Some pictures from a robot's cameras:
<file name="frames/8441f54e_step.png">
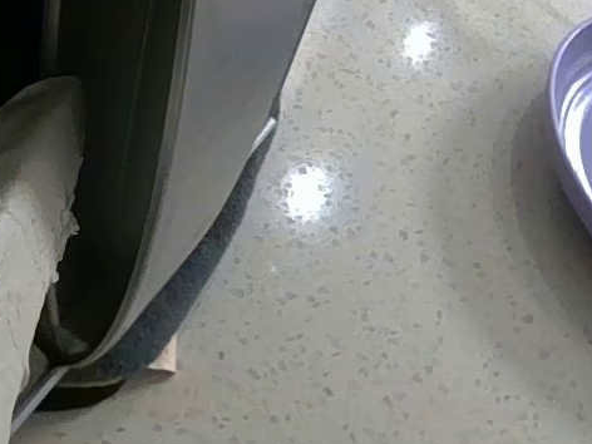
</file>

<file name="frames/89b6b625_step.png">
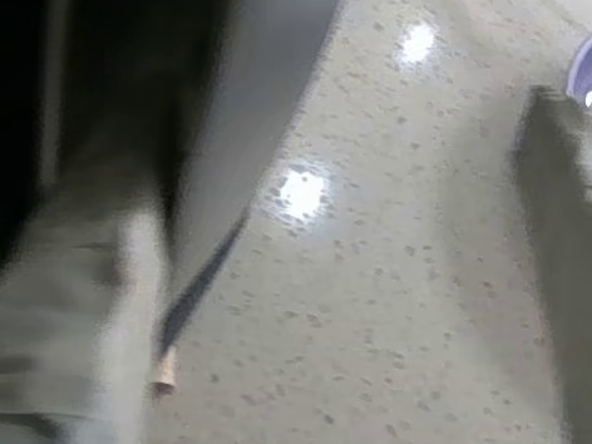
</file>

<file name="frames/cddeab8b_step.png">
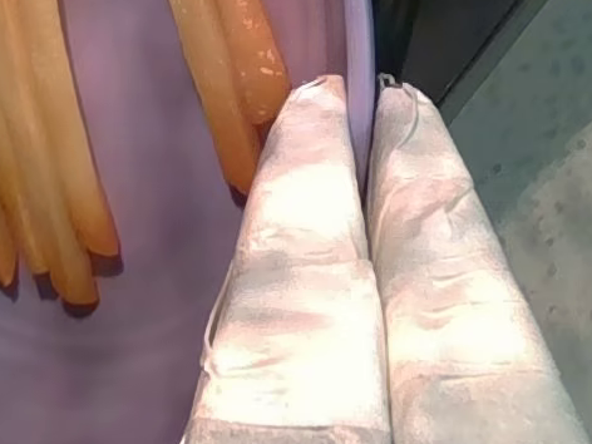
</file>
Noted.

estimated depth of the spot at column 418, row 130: 11.9 cm
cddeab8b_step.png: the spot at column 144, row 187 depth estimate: 17.2 cm
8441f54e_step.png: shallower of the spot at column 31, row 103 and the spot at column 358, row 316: the spot at column 31, row 103
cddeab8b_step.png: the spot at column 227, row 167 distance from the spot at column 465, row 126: 7.8 cm
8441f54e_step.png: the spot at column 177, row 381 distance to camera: 28.3 cm
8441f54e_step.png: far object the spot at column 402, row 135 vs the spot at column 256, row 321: the spot at column 402, row 135
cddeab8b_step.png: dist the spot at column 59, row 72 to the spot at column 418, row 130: 8.5 cm
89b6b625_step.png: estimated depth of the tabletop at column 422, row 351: 30.1 cm
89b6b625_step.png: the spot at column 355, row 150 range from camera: 34.4 cm
